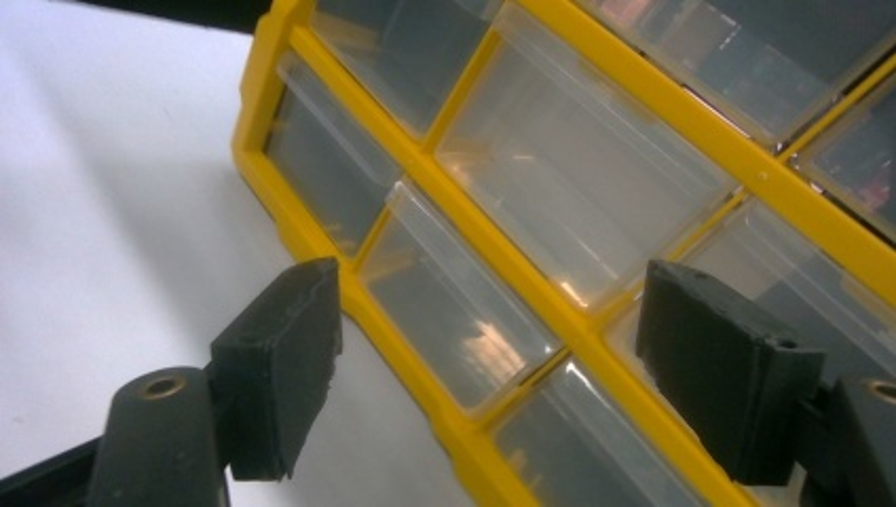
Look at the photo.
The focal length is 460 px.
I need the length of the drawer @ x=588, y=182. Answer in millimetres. It comes to about 113 millimetres.
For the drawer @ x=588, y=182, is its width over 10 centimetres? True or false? False
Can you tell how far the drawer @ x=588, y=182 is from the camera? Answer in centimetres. 19.8 centimetres.
